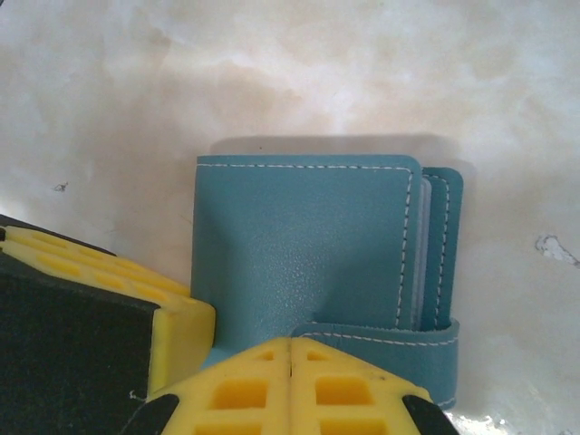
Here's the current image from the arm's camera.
larger camera distance the spot at (268, 212) or the spot at (149, 205)	the spot at (149, 205)
distance from camera to the spot at (506, 195)	10 centimetres
further back: the spot at (303, 245) or the spot at (53, 388)	the spot at (303, 245)
the spot at (53, 388) to the spot at (456, 111) dist	12 centimetres
